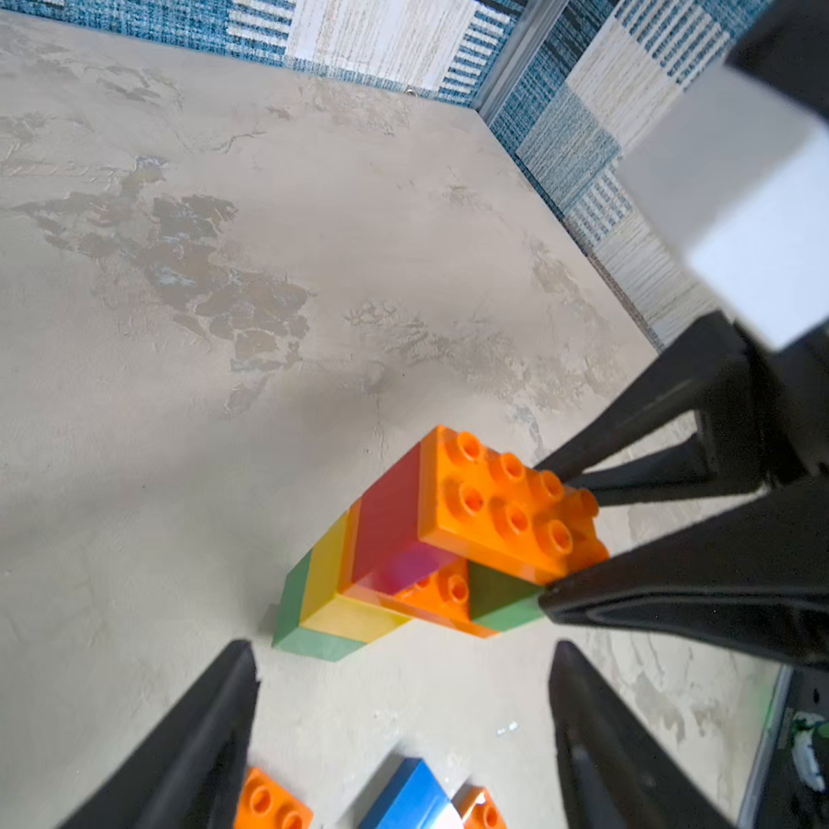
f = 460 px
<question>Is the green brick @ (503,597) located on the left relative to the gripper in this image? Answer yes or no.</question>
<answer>no</answer>
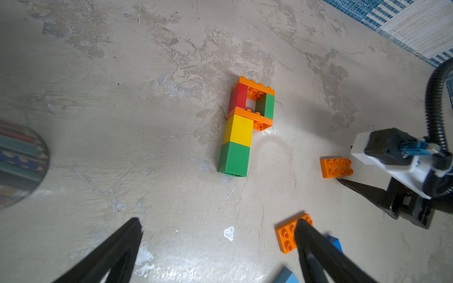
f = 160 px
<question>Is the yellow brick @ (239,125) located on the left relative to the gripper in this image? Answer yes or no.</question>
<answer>no</answer>
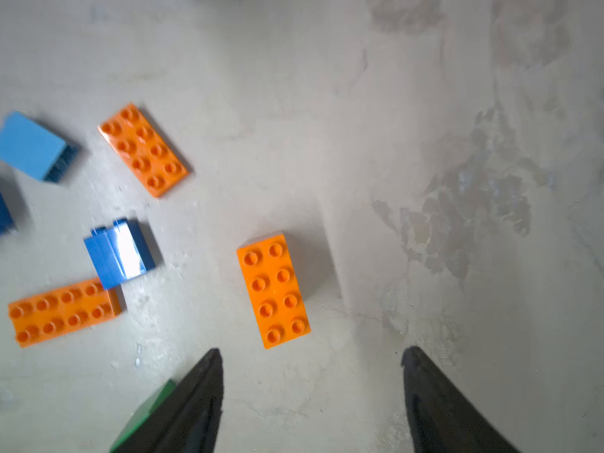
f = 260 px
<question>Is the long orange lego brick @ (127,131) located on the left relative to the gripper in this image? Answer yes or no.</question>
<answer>yes</answer>
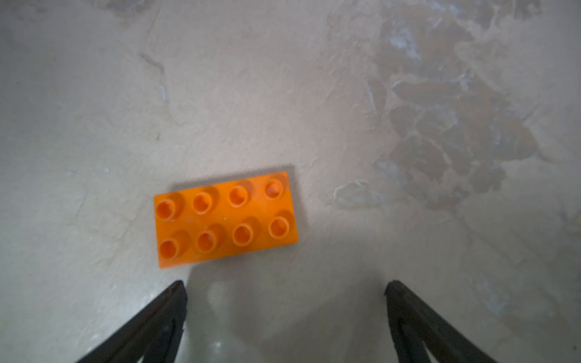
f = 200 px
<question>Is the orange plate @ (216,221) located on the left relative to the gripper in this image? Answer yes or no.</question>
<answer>yes</answer>
